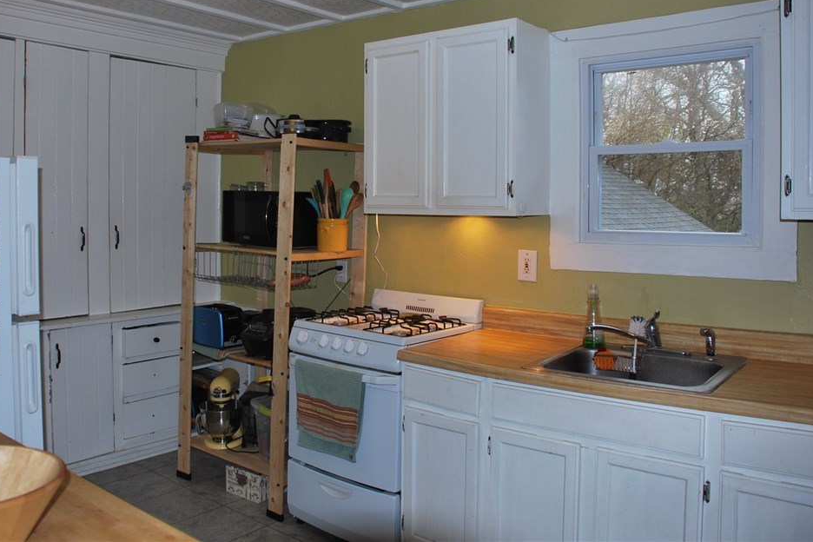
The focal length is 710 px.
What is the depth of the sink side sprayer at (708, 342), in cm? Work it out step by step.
Edge pixels: (705, 327), (713, 357)
Physical span ≈ 10.9 cm
Span in the image = sqrt((713 - 705)^2 + (357 - 327)^2) = 31 px
Distance from the camera = focal length * physical span / span in the image = 710 * 10.9 / 31 = 249.6 cm
